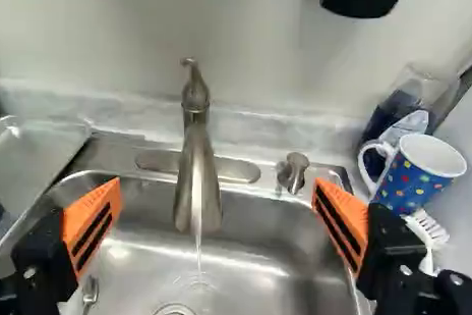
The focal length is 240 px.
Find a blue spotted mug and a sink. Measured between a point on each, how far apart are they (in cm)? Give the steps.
Blue spotted mug: pixel (410, 179), depth ≈ 35.7 cm
Sink: pixel (287, 266), depth ≈ 51.8 cm
Offset across the image ≈ 25.7 cm
Depth offset = 51.8 - 35.7 = 16.1 cm
Distance = √(offset across the image² + depth offset²) = √(25.7² + 16.1²) = 30.3 cm
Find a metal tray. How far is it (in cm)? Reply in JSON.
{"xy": [43, 154], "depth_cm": 50.7}
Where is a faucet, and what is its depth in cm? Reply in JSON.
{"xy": [196, 168], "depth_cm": 24.9}
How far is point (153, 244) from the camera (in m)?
0.562
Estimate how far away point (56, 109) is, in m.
0.572
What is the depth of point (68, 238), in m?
0.120
